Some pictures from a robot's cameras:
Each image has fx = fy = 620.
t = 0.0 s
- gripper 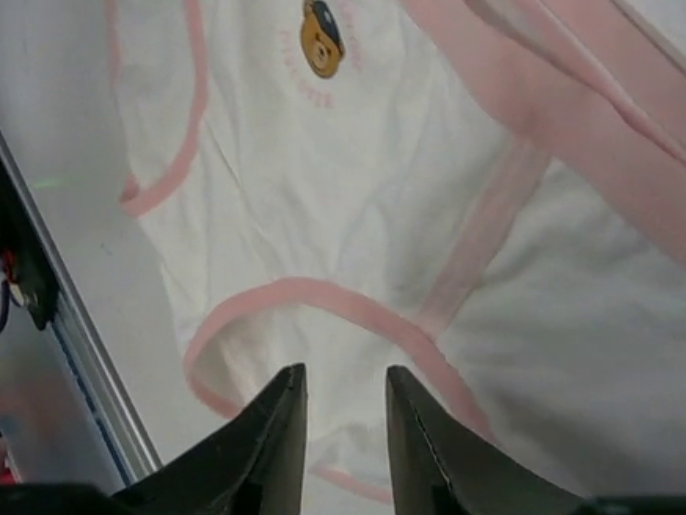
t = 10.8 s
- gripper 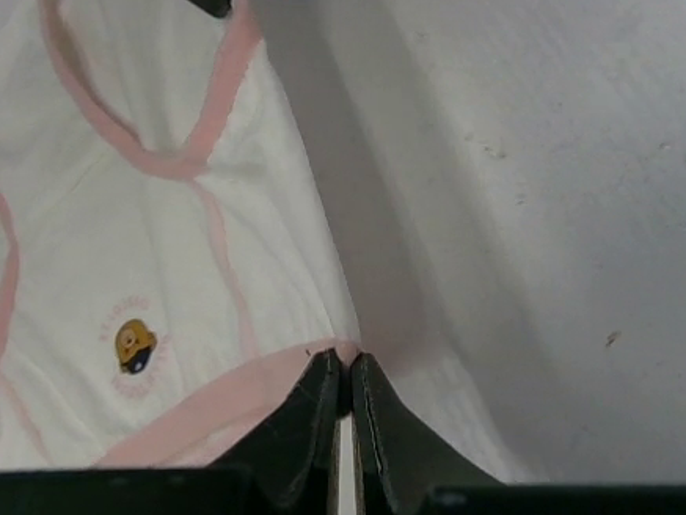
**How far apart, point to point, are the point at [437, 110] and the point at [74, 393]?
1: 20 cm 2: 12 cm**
1

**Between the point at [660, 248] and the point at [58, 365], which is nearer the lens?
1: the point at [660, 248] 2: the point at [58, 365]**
1

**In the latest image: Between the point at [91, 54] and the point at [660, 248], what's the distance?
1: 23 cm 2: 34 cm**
1

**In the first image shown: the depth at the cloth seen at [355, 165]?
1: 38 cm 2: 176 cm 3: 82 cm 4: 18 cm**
4

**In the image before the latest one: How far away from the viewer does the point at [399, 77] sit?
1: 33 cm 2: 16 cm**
2

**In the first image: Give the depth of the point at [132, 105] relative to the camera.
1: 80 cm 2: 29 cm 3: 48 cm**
2

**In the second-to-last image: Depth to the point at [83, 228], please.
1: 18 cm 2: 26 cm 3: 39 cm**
3

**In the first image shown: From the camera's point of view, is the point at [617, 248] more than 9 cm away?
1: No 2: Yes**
2

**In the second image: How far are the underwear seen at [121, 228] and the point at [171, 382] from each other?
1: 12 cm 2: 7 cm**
2

